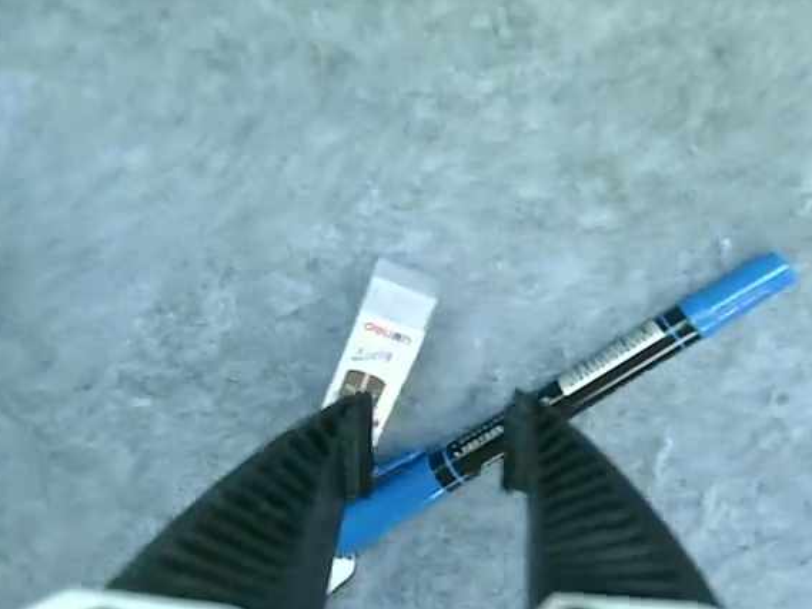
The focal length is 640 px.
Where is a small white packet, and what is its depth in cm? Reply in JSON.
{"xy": [384, 344], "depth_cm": 15.6}
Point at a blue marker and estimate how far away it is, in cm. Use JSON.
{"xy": [587, 367], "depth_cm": 16.0}
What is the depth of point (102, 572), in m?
0.198
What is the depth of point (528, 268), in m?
0.158
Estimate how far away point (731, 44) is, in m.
0.139
